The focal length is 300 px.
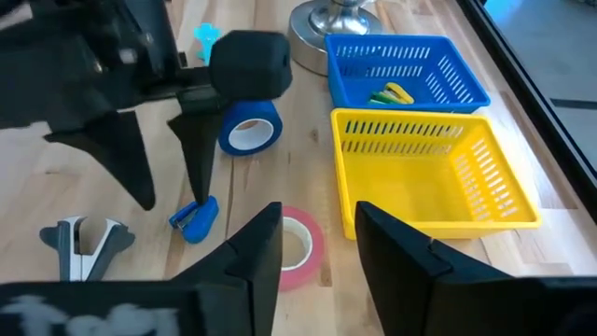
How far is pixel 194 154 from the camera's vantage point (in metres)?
0.198

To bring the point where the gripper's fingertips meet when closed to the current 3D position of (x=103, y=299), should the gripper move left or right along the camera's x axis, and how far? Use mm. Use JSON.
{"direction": "left", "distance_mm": 33}

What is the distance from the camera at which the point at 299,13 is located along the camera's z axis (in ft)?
1.292

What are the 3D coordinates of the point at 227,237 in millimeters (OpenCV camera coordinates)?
(-58, 59, 255)

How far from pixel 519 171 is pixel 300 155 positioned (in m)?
0.240

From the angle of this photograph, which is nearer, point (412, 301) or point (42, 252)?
point (412, 301)

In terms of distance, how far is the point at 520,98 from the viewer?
39.3cm

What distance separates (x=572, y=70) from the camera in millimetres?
2036

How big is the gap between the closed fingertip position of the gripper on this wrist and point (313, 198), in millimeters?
175

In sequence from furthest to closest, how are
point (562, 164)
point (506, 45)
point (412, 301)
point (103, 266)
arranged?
1. point (506, 45)
2. point (562, 164)
3. point (103, 266)
4. point (412, 301)

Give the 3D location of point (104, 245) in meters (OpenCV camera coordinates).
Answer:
(-0.141, 0.057, 0.221)

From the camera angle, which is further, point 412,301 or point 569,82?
point 569,82

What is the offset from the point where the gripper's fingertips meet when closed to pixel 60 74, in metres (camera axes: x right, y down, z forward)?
(-0.104, -0.056, 0.010)

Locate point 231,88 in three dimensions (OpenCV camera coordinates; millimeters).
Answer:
(-34, -42, 160)

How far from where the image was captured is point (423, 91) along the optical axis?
1.244 ft

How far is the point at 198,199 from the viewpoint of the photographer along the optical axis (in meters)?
0.216

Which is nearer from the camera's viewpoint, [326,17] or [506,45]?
[326,17]

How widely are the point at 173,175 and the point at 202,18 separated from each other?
26.2 cm

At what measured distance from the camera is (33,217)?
247 millimetres

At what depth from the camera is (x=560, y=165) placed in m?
0.338

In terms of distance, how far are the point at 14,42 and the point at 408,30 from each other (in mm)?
477

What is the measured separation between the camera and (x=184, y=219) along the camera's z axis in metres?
0.245

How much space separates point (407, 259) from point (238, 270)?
0.041m

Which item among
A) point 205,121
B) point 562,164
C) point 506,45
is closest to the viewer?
point 205,121

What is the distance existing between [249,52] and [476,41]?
0.459 metres

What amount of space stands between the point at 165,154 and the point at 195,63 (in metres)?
0.138

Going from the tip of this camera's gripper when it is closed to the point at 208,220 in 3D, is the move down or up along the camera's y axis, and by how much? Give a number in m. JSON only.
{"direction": "down", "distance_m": 0.025}
